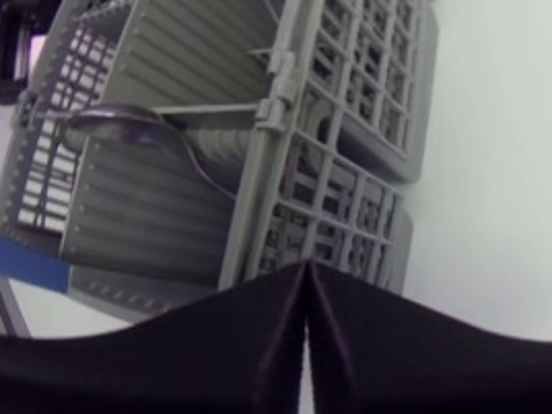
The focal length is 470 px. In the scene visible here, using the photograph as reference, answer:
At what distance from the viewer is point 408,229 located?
198mm

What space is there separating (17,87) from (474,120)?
227 mm

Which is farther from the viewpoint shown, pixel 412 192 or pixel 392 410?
pixel 412 192

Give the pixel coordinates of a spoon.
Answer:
(118, 122)

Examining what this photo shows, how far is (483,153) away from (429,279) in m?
0.059

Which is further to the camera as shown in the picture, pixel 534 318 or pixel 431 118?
pixel 431 118

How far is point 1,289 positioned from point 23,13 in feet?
0.937

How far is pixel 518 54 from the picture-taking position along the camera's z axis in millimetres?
187

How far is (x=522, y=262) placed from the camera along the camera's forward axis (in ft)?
0.559

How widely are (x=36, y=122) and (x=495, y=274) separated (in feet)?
0.723

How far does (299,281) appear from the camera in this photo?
0.291 ft

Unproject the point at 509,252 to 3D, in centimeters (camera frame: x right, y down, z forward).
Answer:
(9.4, 2.1, 17.4)

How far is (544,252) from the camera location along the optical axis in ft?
0.544

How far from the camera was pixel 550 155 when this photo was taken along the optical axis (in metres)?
0.171

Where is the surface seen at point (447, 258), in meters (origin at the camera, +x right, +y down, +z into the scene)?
(0.072, 0.023, 0.189)

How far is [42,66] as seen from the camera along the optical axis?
0.210 m

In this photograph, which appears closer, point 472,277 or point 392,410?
point 392,410

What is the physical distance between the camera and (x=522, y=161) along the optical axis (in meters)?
0.178
